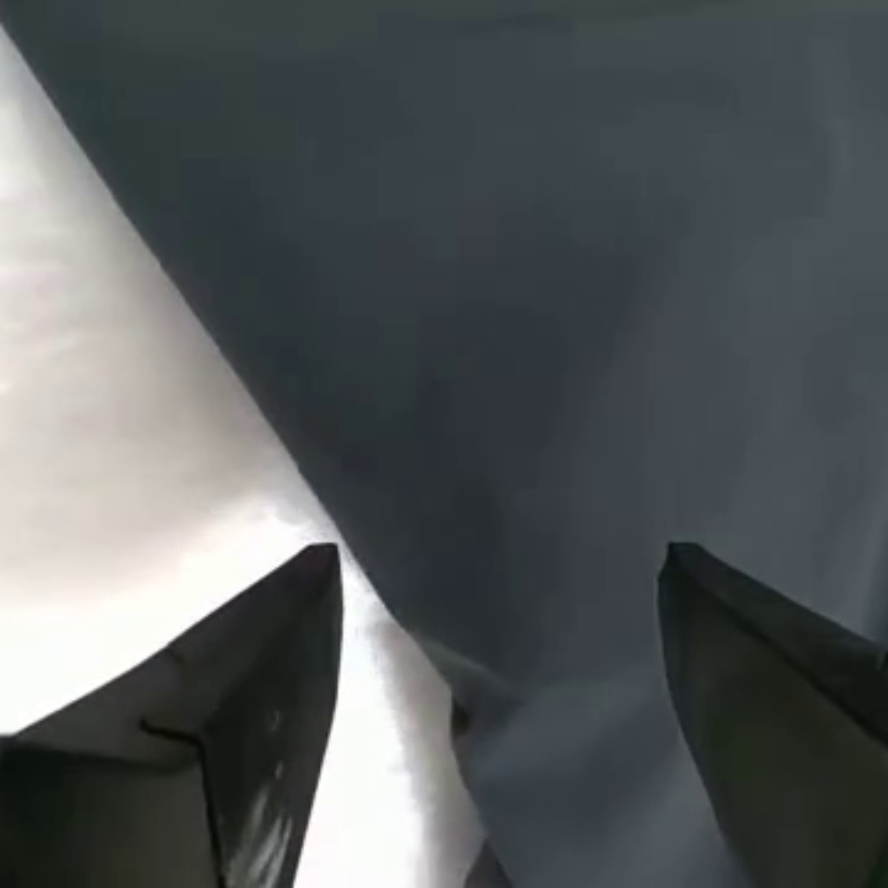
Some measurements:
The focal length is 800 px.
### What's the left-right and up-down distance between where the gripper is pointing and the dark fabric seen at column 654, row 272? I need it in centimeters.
Right by 3.5 centimetres; up by 3.3 centimetres

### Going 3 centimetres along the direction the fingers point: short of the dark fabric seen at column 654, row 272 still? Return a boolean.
True

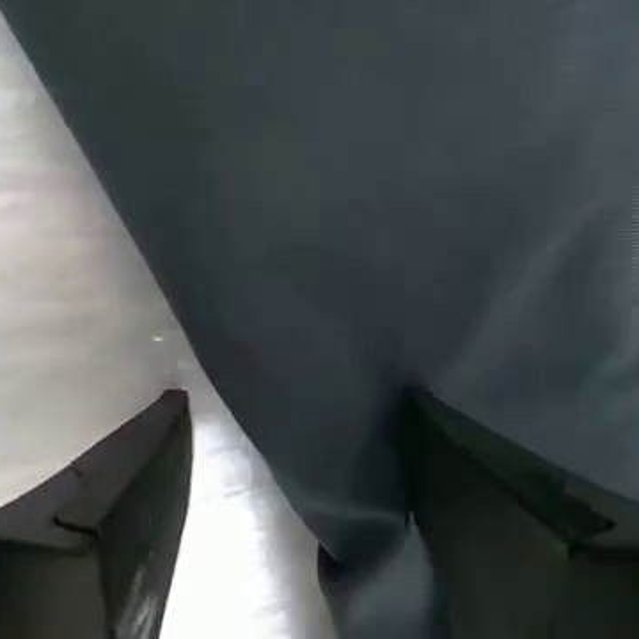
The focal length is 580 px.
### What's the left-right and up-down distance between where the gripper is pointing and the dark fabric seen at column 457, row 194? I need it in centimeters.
Right by 3.2 centimetres; up by 4.0 centimetres

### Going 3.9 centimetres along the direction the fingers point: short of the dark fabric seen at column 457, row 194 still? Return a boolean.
False

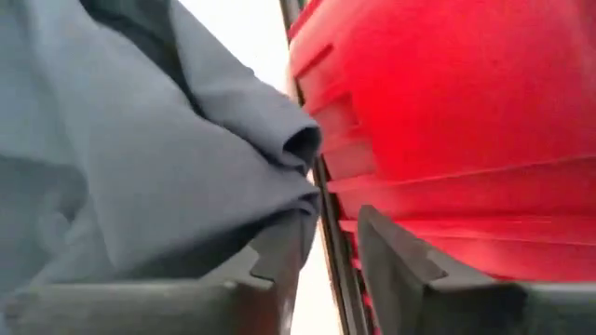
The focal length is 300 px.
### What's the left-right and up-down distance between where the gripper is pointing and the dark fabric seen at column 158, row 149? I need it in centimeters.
Left by 6.1 centimetres; up by 2.5 centimetres

